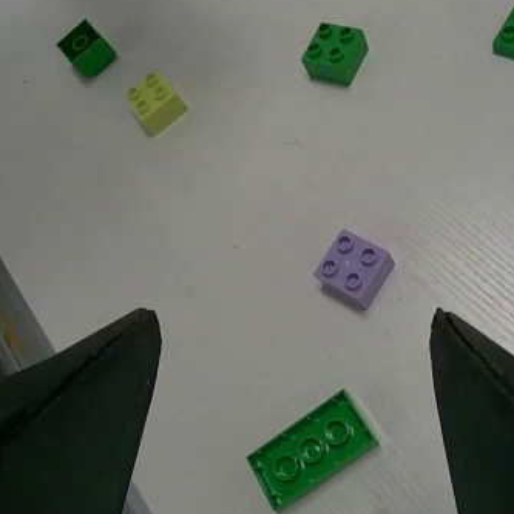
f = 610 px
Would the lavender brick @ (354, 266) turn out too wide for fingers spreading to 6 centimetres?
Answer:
no
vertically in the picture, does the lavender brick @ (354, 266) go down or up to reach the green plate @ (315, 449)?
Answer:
down
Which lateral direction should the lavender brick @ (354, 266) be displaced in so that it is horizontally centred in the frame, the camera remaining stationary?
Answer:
left
